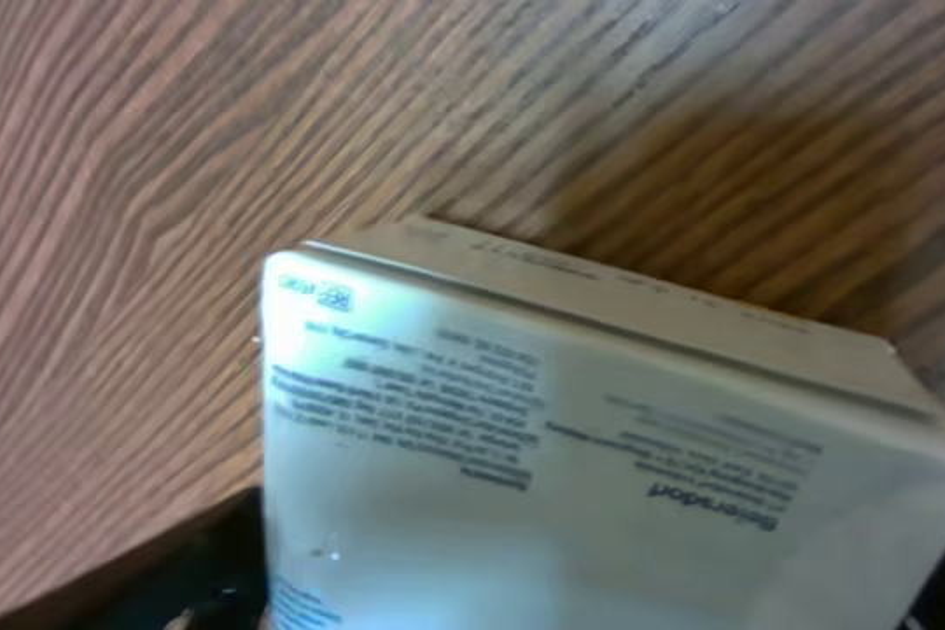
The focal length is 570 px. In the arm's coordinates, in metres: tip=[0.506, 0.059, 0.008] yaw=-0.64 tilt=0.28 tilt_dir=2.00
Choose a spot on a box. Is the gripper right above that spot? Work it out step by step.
Box: pixel (585, 447)
Going straight down, the gripper lands at: (557, 473)
Error right in the image: about 0.012 m
Error up in the image: about 0.030 m
Image right, in the arm's axes = (cos(yaw), sin(yaw)) = (cos(-0.64), sin(-0.64)) = (0.802, -0.597)
Image up, in the arm's axes = (-sin(yaw), cos(yaw)) = (0.597, 0.802)
Move = error right * image right + error up * image up = 0.012 * (0.802, -0.597) + 0.030 * (0.597, 0.802) = (0.028, 0.017) m
Goal = tip + move = (0.506, 0.059) + (0.028, 0.017) = (0.534, 0.076) m
Distance to move = sqrt(0.028^2 + 0.017^2) = 0.033 m
Lined up (within 0.02 m)? 0.033 >= 0.02, so no
